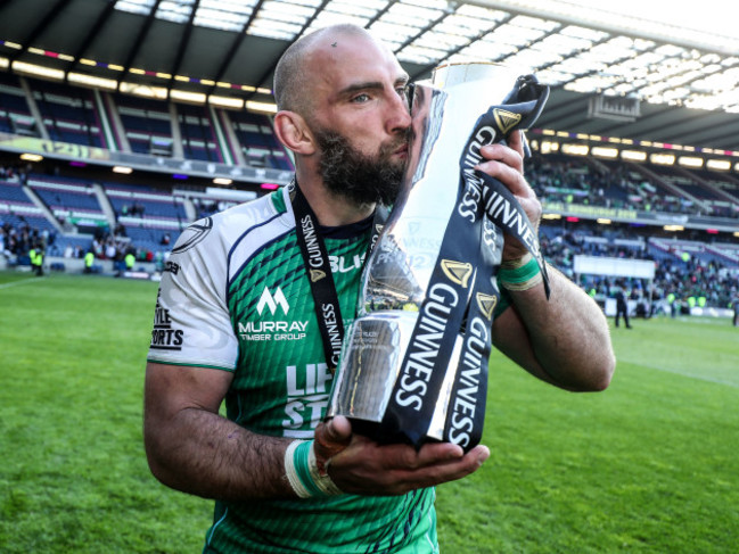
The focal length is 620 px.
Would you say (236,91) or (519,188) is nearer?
(519,188)

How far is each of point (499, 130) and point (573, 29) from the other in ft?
82.8

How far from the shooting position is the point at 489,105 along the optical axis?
1.23 metres

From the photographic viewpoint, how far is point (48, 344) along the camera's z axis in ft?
29.4

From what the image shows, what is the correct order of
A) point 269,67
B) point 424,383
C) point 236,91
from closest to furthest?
point 424,383 → point 269,67 → point 236,91

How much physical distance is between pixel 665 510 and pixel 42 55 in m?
36.3

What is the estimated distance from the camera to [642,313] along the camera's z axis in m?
27.6

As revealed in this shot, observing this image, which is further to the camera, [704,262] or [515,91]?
[704,262]

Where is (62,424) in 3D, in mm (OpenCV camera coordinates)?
(-2651, 1276, 5331)

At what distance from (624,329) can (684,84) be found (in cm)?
1689

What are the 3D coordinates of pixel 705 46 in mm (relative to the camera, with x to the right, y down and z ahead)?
(13454, -9257, 24737)

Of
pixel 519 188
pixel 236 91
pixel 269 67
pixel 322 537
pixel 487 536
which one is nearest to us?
pixel 519 188

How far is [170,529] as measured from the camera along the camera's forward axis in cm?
358

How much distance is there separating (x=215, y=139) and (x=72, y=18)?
1395cm

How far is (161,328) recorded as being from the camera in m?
1.50

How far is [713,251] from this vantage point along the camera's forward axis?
43696 millimetres

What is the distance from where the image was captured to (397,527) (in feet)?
5.22

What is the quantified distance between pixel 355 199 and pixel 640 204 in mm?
47467

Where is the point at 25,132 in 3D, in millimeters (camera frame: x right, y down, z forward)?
(-18832, -7920, 33862)

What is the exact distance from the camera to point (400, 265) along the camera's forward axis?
1095 millimetres

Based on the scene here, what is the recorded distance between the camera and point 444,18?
23560mm

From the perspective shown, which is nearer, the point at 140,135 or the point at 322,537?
the point at 322,537

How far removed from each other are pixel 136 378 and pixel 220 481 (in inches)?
259
